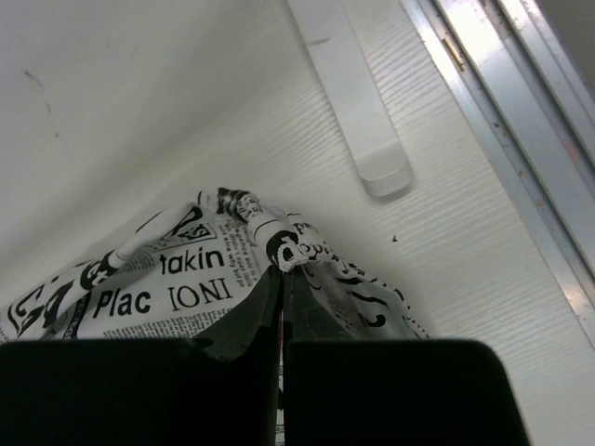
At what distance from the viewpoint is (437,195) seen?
0.748ft

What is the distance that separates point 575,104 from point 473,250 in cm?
10.7

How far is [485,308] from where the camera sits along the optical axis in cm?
22.7

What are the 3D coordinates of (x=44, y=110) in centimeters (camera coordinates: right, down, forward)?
(-20.7, -9.4, 29.4)

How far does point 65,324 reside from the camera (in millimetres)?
273

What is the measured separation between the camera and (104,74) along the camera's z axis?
0.277 m

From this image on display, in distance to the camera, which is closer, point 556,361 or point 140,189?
point 556,361

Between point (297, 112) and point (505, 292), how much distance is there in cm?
17.4

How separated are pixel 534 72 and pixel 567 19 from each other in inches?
1.32

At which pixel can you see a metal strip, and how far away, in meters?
[502, 121], 0.232 meters

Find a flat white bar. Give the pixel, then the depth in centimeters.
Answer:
(353,102), 21.8 centimeters

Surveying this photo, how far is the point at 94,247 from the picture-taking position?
0.961 ft

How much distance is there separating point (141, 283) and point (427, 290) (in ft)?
0.641

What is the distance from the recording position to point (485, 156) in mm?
220

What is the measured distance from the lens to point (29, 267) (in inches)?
12.26

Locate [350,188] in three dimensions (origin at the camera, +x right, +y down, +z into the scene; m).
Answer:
(0.033, -0.024, 0.240)

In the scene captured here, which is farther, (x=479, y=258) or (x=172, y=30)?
(x=172, y=30)

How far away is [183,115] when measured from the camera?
264 millimetres
